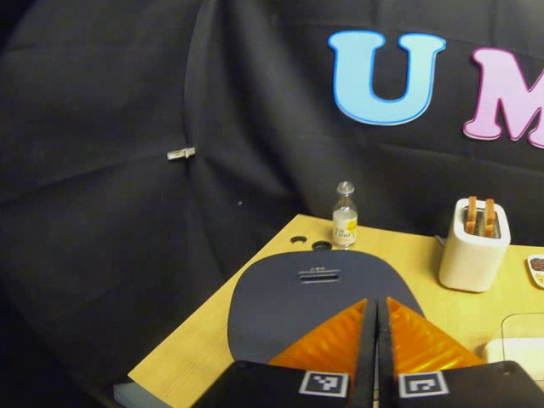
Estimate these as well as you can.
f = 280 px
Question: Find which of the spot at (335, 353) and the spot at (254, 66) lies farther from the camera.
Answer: the spot at (254, 66)

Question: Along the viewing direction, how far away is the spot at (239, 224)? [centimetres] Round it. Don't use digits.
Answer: one hundred seven centimetres

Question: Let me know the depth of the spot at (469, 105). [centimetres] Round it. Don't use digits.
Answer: fifty-four centimetres

